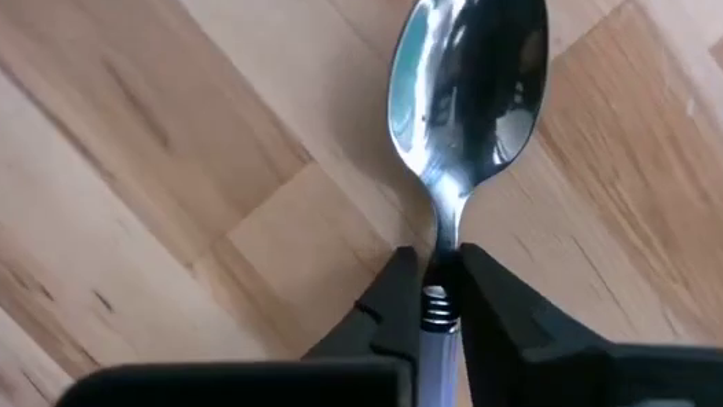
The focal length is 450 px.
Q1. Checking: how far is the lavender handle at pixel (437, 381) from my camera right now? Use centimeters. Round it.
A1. 10 cm

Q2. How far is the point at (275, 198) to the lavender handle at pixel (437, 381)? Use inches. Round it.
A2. 2 in

